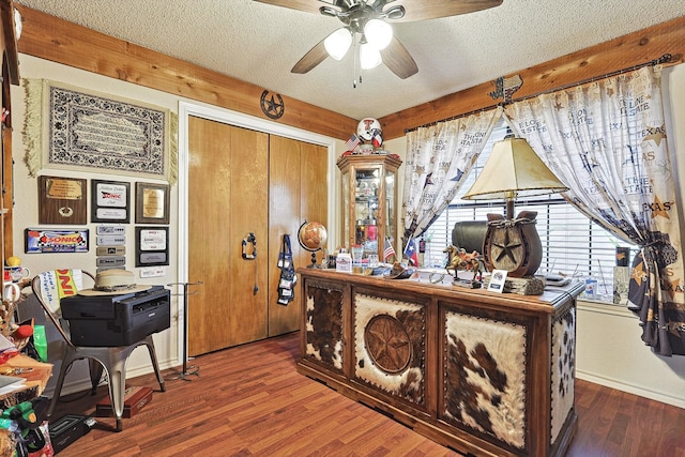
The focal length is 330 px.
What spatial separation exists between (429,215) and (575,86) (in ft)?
5.43

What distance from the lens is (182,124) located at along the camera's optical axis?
116 inches

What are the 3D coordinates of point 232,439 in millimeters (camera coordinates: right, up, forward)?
(-624, -1198, 1884)

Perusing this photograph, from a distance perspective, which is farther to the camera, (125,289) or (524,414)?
(125,289)

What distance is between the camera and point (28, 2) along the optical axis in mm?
2193

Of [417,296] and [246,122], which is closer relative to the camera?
[417,296]

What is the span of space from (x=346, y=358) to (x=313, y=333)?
0.40 meters

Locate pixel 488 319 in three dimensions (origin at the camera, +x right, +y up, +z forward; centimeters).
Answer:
(74, -46, 167)

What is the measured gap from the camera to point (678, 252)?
219 centimetres

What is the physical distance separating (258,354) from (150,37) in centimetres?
284

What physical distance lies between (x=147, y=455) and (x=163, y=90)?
8.75 ft

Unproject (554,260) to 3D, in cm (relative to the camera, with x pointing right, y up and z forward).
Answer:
(189, -29, 296)

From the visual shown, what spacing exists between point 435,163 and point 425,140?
0.31m

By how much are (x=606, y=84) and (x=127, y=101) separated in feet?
12.2

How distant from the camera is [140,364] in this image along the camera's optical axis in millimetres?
2744

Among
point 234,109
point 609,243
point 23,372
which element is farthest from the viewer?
point 234,109

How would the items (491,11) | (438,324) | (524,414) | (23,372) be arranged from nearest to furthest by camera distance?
(23,372) < (524,414) < (438,324) < (491,11)

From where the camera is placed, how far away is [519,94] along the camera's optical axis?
9.94 feet

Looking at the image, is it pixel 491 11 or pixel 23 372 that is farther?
pixel 491 11

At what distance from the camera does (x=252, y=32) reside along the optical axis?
2.50m

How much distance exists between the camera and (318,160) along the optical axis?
13.4 feet

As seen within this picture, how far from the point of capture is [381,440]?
1.88 m

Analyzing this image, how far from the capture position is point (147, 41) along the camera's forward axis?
8.63 ft
